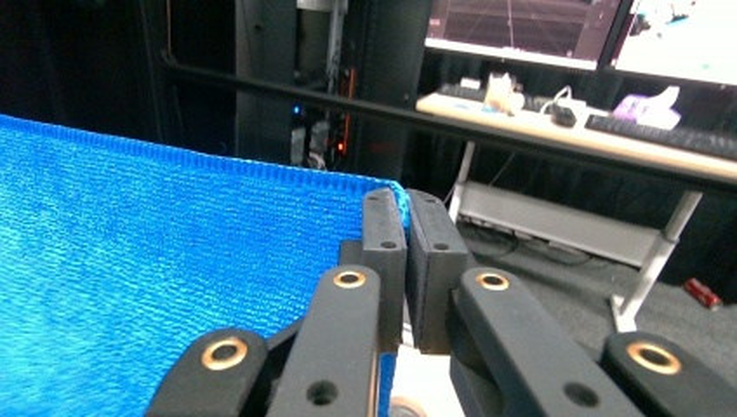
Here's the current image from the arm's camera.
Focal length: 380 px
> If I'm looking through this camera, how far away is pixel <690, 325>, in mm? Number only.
1519
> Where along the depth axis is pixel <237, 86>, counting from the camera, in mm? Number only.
1146
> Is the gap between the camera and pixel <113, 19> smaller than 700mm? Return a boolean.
false
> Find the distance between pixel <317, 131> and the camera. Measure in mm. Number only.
1894
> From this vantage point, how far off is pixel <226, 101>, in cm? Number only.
132.1
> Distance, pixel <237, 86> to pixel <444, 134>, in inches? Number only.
25.5
